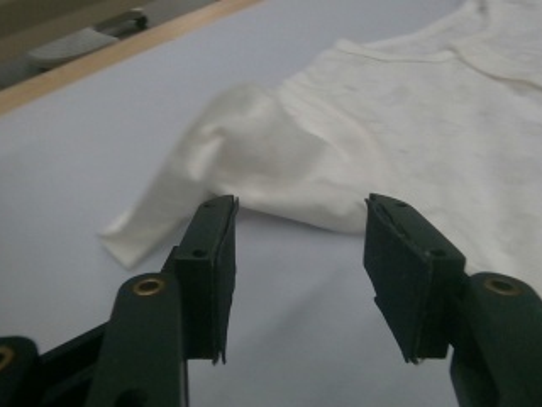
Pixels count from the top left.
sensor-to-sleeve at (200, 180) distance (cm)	15.4
